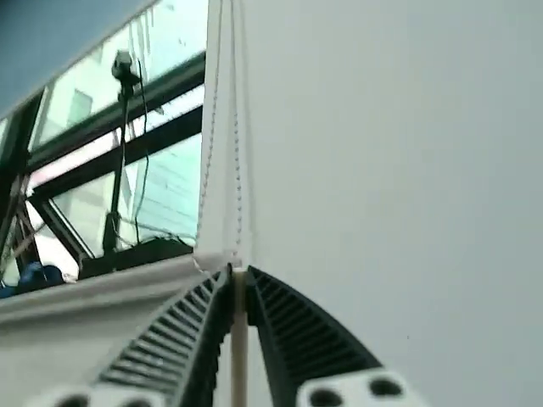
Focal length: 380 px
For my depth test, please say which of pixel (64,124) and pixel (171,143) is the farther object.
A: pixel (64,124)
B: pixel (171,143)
A: pixel (64,124)
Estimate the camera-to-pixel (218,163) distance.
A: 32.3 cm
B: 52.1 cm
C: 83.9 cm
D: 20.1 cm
B: 52.1 cm
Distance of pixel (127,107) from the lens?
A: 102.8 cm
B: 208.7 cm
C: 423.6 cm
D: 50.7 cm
A: 102.8 cm
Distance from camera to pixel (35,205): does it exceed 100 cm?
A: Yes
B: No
A: Yes
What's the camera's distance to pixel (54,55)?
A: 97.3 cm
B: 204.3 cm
A: 97.3 cm
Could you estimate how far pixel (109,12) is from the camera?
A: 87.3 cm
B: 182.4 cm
A: 87.3 cm
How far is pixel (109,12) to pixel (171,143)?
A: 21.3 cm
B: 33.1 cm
B: 33.1 cm
